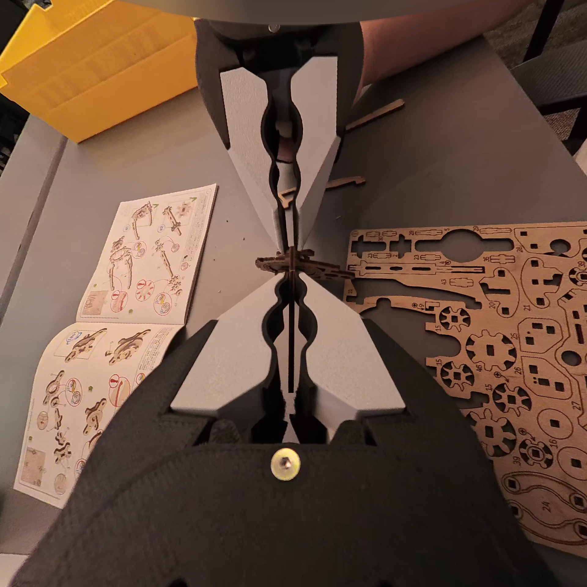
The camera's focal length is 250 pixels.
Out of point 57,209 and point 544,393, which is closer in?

point 544,393

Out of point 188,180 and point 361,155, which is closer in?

point 361,155

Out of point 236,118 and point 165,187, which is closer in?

point 236,118

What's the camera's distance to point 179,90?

13.8 inches

